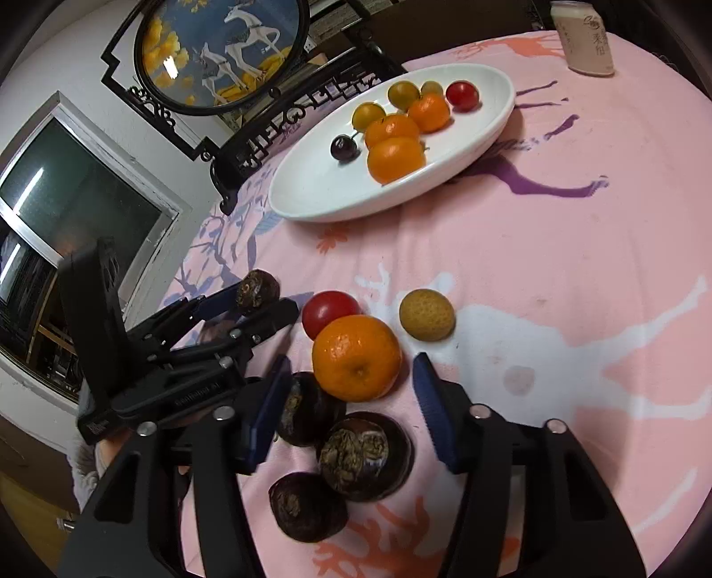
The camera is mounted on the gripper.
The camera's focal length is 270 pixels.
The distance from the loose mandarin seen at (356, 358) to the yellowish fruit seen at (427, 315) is 3.5 centimeters.
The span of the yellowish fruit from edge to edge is 2.6 centimeters.
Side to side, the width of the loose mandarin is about 3.9 centimeters.
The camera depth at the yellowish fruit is 11.4 centimeters.
